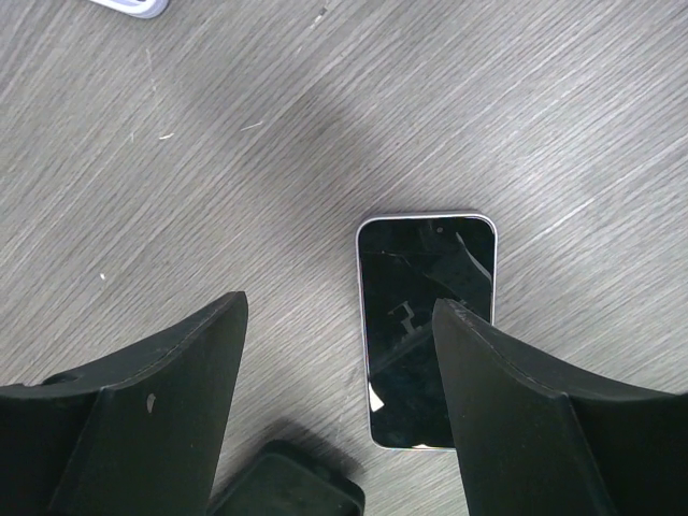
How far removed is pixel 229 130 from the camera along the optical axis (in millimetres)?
216

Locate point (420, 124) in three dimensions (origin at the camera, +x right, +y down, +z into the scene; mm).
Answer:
(37, -65, 206)

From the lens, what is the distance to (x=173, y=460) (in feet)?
0.294

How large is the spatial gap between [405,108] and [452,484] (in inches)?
9.10

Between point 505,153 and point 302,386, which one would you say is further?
point 302,386

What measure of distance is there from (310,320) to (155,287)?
94 millimetres

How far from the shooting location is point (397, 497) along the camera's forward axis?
276 mm

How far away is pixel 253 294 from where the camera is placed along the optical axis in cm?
24.3

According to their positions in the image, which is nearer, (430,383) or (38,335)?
(430,383)

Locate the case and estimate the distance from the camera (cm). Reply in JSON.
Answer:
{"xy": [288, 486], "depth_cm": 27.6}

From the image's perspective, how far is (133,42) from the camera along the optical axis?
0.683 feet

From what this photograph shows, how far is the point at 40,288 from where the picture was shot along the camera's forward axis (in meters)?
0.257

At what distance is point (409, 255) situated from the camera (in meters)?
0.220

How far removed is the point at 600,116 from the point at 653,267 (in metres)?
0.083

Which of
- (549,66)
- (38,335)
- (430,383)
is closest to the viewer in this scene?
(549,66)

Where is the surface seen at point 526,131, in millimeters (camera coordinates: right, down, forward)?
(87, -61, 202)

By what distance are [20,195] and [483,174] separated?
25.7cm

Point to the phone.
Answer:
(428, 323)

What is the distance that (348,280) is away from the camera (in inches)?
9.22
